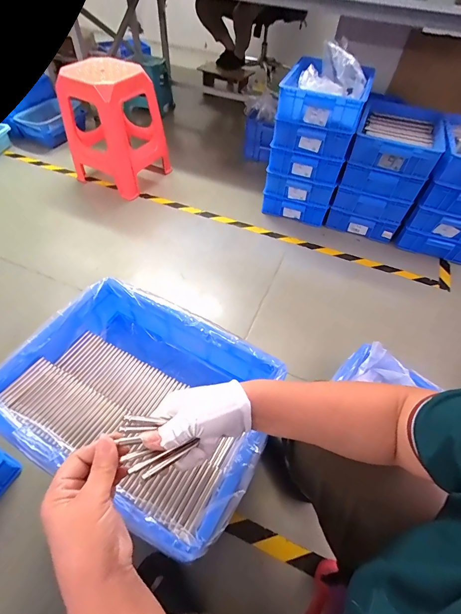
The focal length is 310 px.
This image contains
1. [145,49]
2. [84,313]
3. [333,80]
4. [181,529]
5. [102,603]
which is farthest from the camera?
[145,49]

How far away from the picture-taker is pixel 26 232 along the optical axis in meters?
1.618

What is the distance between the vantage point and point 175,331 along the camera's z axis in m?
0.612

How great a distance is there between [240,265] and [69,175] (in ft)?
3.091

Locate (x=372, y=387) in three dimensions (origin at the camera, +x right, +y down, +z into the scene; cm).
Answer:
(17.6, 10.0, 38.3)

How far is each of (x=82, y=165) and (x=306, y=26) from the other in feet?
5.172

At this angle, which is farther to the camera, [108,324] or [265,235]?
[265,235]

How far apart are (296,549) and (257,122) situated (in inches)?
63.54

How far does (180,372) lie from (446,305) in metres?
1.121

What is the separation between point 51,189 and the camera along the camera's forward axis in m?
1.519

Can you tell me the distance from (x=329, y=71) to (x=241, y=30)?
107.9 centimetres

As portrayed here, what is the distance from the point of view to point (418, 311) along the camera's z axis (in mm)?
1224

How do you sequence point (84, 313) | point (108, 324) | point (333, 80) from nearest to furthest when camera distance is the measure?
point (84, 313) < point (108, 324) < point (333, 80)

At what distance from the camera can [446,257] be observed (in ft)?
4.293

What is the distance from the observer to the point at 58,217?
5.177 ft

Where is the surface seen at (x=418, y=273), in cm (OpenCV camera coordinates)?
(76.4, -13.7, 125.5)

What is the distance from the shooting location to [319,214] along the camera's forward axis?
4.413 feet

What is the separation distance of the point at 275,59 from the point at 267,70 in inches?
7.80

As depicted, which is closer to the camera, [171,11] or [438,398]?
[438,398]

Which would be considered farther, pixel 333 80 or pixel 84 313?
pixel 333 80

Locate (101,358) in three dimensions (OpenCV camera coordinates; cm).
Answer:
(-24.9, 9.9, 59.6)

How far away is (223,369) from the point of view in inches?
24.39

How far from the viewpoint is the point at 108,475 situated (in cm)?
28.5
